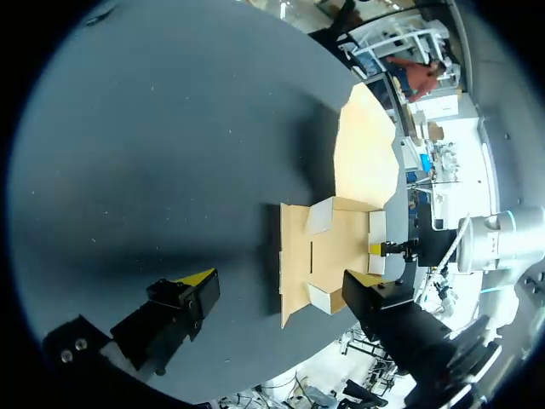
The camera sees point (161, 79) at a depth of 0.12 meters.
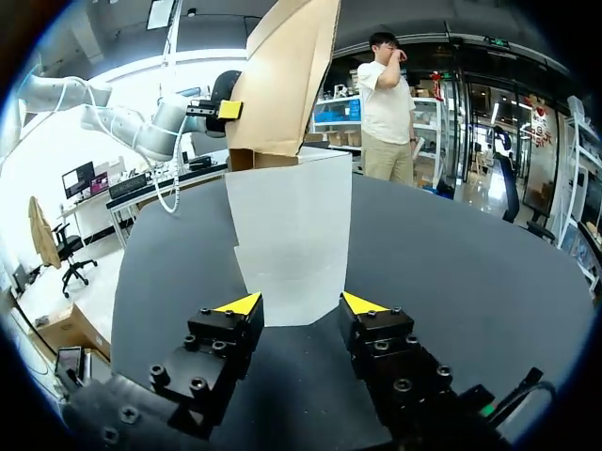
The camera sees point (237, 335) at a depth of 0.07 meters.
